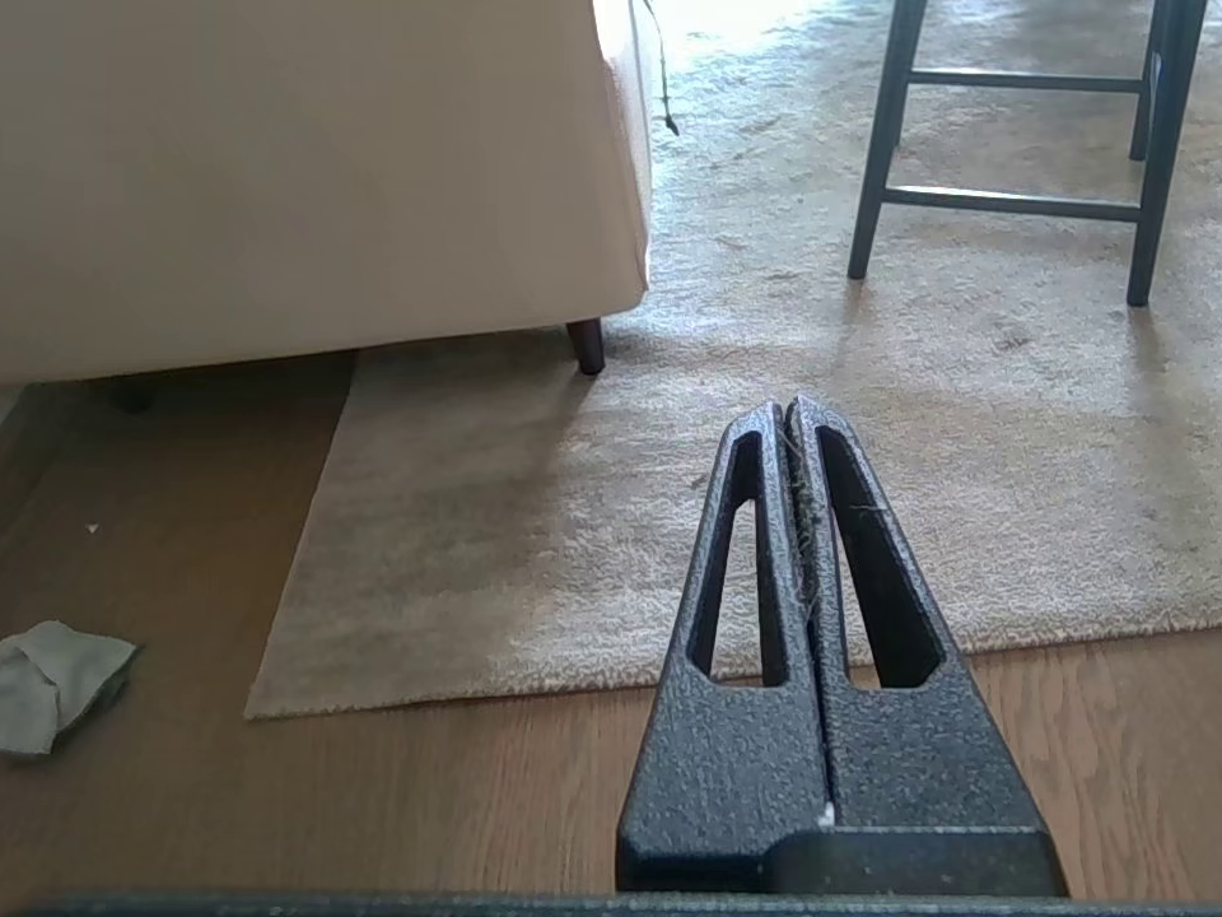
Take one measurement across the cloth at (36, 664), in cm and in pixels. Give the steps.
Physical span ≈ 11.1 cm
Edge pixels: (11, 636), (81, 715)
Span in the image = √((81 - 11)² + (715 - 636)²) = 106 px
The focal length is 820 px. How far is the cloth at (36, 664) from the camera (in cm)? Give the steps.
Depth = focal length × physical span / span in the image = 820 × 11.1 / 106 = 85.9 cm
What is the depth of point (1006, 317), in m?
1.08
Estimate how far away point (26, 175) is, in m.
0.77
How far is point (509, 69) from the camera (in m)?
0.72
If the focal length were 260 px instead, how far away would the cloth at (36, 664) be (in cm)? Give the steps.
Depth = focal length × physical span / span in the image = 260 × 11.1 / 106 = 27.2 cm
